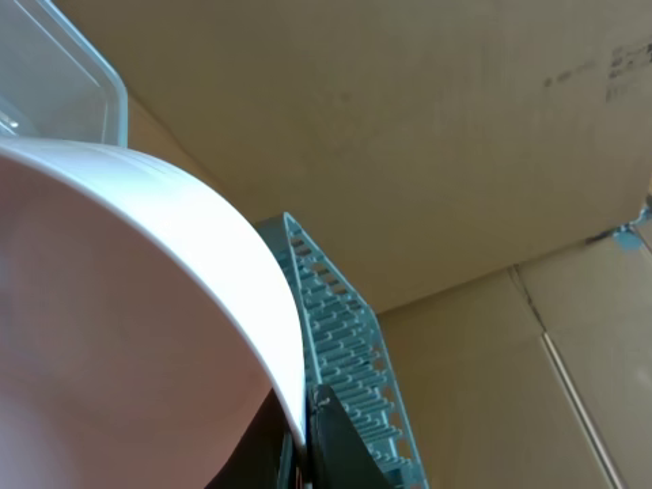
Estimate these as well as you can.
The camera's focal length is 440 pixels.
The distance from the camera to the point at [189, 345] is 5 in.
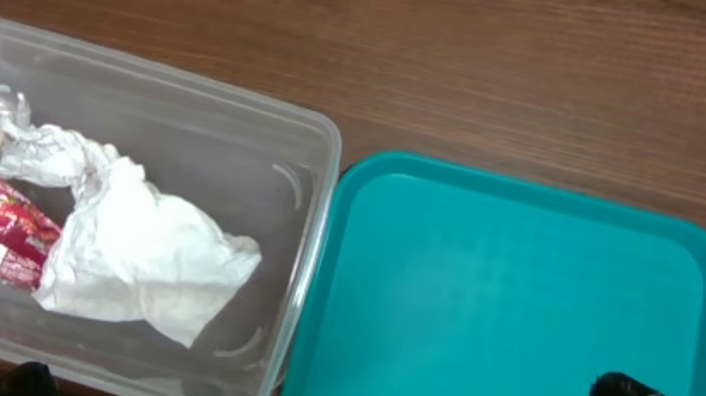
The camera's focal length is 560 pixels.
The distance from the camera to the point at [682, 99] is 18 in.
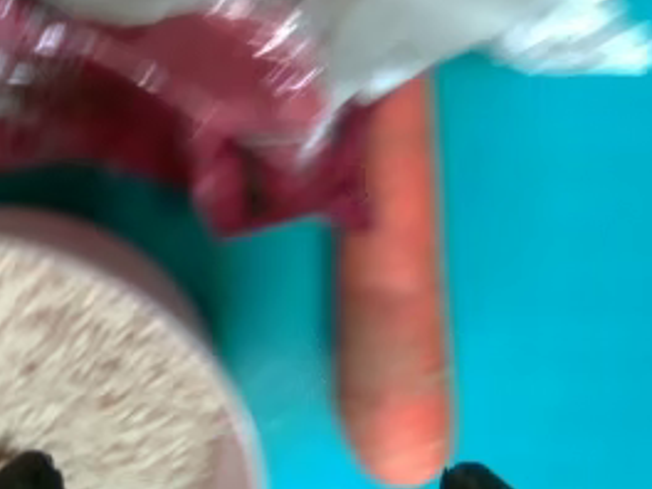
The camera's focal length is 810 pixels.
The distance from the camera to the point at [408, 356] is 7 in.
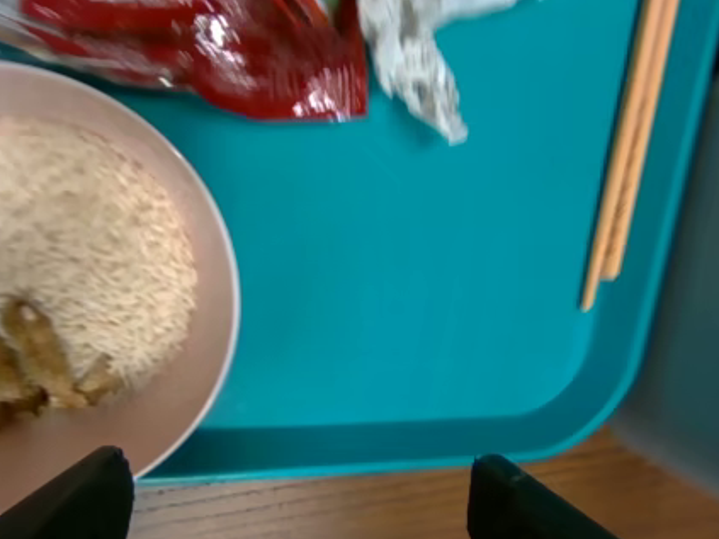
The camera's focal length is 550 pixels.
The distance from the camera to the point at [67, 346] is 6 in.
